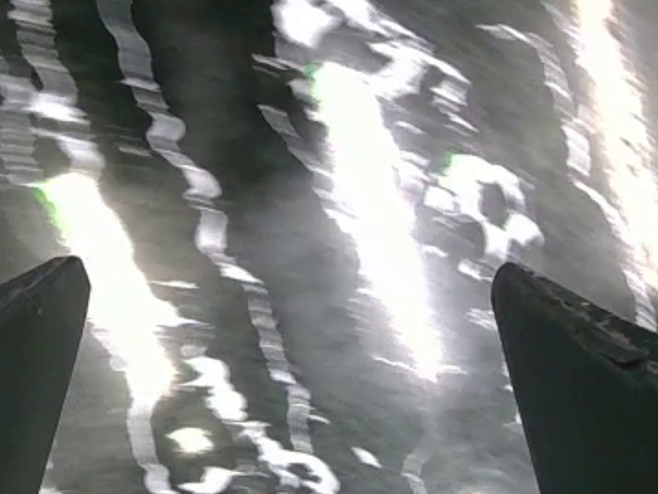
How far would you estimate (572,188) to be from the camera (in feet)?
0.88

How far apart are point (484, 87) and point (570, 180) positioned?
50 millimetres

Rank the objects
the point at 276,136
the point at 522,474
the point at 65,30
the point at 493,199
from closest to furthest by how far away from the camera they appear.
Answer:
the point at 65,30 → the point at 276,136 → the point at 493,199 → the point at 522,474

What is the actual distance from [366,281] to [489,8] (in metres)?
0.11

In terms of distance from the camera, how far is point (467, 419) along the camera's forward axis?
295mm

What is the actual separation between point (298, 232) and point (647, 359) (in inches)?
6.71

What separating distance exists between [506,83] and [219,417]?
163mm

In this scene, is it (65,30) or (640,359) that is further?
(65,30)

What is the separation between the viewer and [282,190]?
25.2 centimetres

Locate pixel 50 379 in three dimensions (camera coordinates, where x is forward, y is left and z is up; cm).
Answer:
(13.0, 5.1, -2.4)

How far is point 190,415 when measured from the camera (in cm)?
27.4

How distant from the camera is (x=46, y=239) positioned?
24.4 centimetres

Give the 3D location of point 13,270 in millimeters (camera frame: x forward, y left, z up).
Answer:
(245, 110, -8)

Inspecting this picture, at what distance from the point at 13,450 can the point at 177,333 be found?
14.8cm

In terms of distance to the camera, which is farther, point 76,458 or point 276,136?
point 76,458

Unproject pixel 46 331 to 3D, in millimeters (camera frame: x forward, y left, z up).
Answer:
(127, 50, -15)

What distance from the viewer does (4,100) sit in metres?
0.23

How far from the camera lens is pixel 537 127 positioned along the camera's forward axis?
26.0 centimetres

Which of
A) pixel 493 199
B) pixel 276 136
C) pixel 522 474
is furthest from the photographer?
pixel 522 474

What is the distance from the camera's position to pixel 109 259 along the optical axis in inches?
9.83

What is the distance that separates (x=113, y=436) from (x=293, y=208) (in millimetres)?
110

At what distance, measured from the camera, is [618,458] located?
0.10m

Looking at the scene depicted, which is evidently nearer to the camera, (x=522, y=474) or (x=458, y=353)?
(x=458, y=353)
